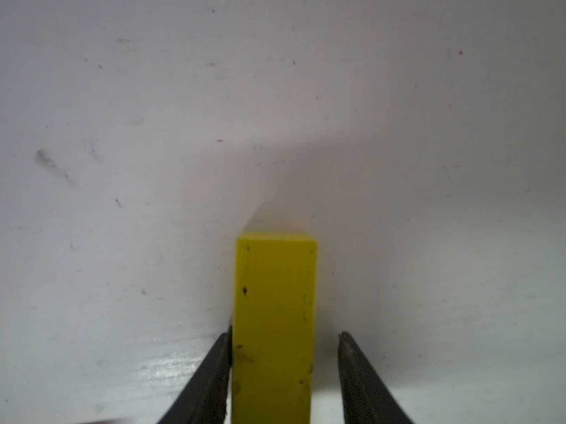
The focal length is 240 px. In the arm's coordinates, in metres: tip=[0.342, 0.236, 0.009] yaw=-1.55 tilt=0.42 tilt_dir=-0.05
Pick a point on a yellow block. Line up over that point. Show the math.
Yellow block: pixel (273, 318)
Going straight down, the gripper lands at: (281, 346)
Gap right in the image ≈ -0.004 m
Gap up in the image ≈ 0.021 m
Image right, in the arm's axes = (cos(yaw), sin(yaw)) = (cos(-1.55), sin(-1.55)) = (0.021, -1.000)
Image up, in the arm's axes = (-sin(yaw), cos(yaw)) = (1.000, 0.021)
Move = gap right * image right + gap up * image up = -0.004 * (0.021, -1.000) + 0.021 * (1.000, 0.021) = (0.021, 0.004) m
Goal = tip + move = (0.342, 0.236) + (0.021, 0.004) = (0.363, 0.240) m
Length of the move = sqrt(0.021^2 + 0.004^2) = 0.021 m
Lined up already (within 0.02 m)? 0.021 >= 0.02, so no
